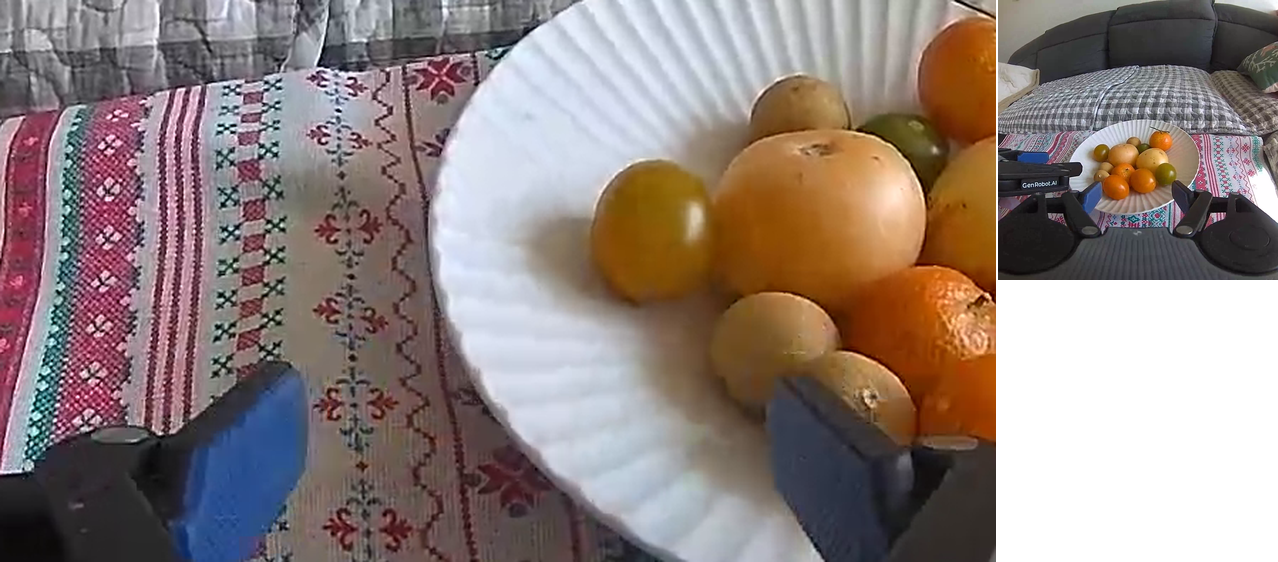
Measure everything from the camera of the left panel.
To grasp the yellow-green tomato seen at (652, 231), what opening width is needed in metres? Round it.
Answer:
0.03 m.
how far apart the yellow-green tomato seen at (652, 231) and the white ribbed plate seen at (528, 225)
In metres, please. Round it.
Answer:
0.03 m.
